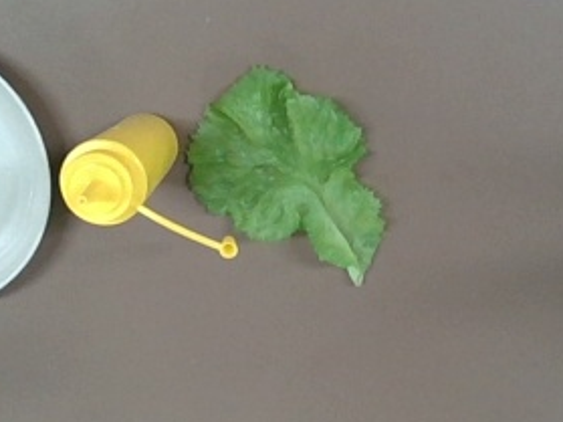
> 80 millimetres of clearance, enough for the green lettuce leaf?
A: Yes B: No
B
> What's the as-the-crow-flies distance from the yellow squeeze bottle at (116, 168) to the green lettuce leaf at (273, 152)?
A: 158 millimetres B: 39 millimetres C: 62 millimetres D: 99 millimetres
A
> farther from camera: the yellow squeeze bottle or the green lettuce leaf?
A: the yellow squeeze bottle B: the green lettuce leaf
B
